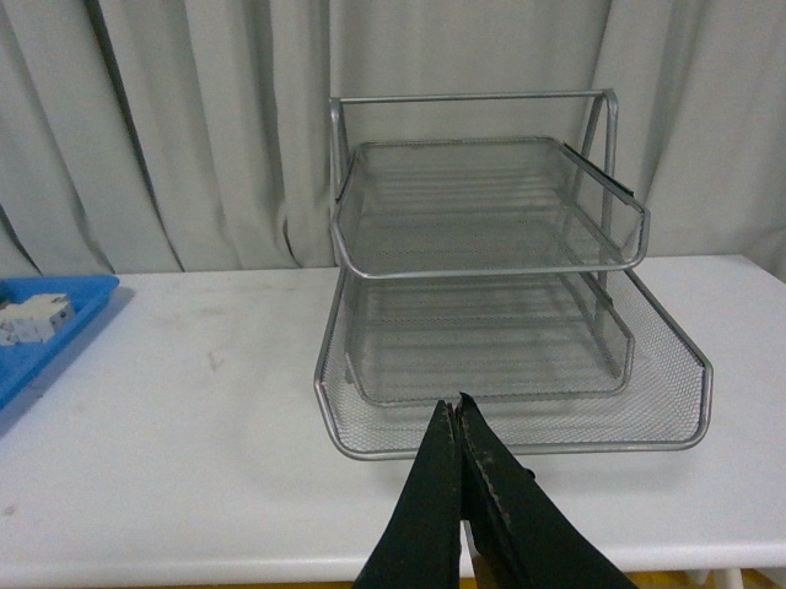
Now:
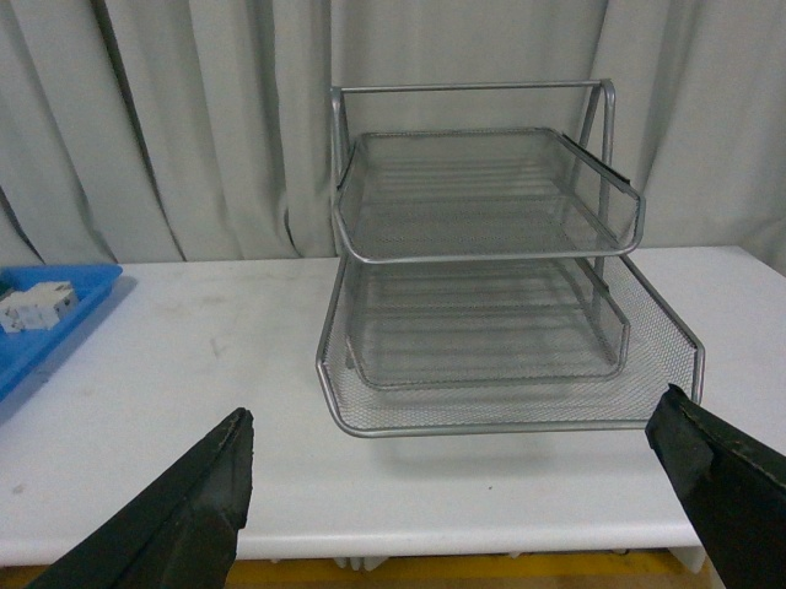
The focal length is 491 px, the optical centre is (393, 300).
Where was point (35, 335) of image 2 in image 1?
[30, 349]
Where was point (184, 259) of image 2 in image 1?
[182, 269]
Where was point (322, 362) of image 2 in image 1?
[320, 382]
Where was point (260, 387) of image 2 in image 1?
[259, 402]
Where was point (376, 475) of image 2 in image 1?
[376, 495]
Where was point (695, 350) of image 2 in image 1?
[703, 368]
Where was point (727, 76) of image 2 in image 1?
[730, 85]
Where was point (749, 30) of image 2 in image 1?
[752, 38]
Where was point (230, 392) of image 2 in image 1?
[226, 407]
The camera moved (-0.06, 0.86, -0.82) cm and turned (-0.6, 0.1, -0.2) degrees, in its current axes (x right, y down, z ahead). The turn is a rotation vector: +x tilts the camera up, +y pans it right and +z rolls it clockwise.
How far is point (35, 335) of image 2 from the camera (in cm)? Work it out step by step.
Same point in image 1: (30, 349)
Lens distortion: small
With the camera's turn undone = (30, 349) rotated by (0.6, -0.1, 0.2) degrees = (29, 343)
Parallax in y = 343 − 335 = 8 px, too small to triangulate
Depth by eye ≈ 60.6 cm
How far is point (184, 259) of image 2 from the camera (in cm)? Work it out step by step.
Same point in image 1: (182, 269)
Lens distortion: small
With the camera's turn undone = (182, 269) rotated by (0.6, -0.1, 0.2) degrees = (181, 263)
Parallax in y = 263 − 259 = 4 px, too small to triangulate
Depth by eye ≈ 75.0 cm
